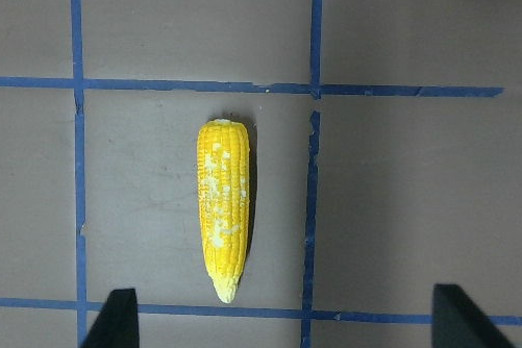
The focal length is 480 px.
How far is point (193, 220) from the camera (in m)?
0.564
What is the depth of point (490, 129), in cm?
53.8
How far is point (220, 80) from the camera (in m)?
0.542
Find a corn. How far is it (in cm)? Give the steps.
Location: (223, 148)
Opposite edges: (222, 119), (222, 300)
Apparent size = 300 - 119 = 181 px
Actual size ≈ 20.4 cm
Depth = focal length × actual size / apparent size = 480 × 20.4 / 181 = 54.1 cm
